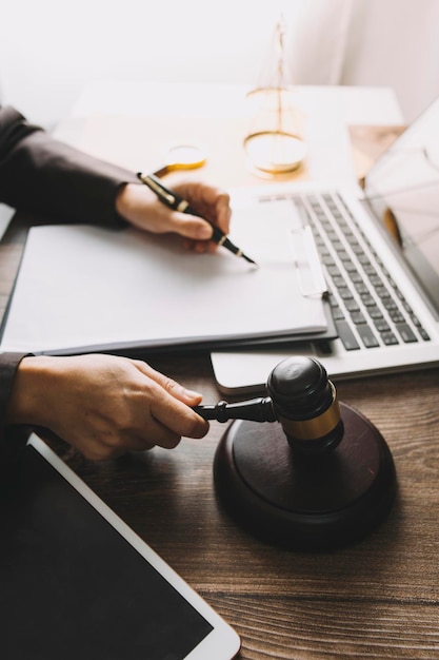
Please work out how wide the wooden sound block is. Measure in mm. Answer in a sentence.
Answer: The width across the wooden sound block works out to 102 millimeters.
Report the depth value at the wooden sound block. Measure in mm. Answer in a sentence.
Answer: The wooden sound block has a depth from the camera of 499 millimeters.
